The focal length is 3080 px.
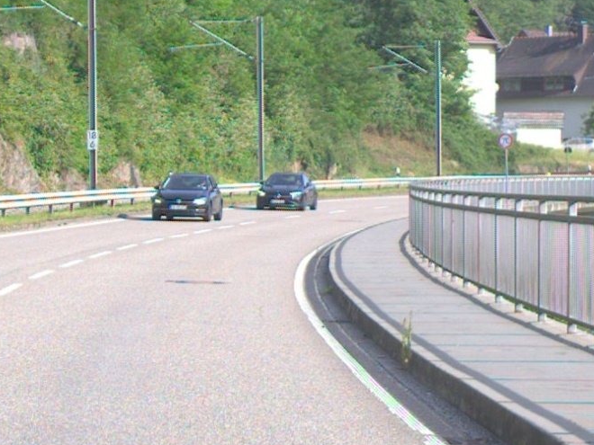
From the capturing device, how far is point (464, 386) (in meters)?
22.5

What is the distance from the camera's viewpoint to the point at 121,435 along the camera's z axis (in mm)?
18132

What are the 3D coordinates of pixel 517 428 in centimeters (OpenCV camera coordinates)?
(136, 127, 1927)

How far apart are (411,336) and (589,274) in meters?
1.81

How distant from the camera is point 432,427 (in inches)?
762

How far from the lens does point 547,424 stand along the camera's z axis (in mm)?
17477

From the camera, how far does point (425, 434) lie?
1876cm

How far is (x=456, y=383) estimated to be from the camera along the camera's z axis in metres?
23.0

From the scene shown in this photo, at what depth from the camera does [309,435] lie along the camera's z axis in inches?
727

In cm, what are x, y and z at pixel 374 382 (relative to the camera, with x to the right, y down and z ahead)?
(58, 120, 2331)

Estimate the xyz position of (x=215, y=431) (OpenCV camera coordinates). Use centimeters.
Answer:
(-49, 125, 1857)

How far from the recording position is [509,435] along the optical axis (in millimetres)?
18858

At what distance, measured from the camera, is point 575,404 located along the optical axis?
18.7 metres
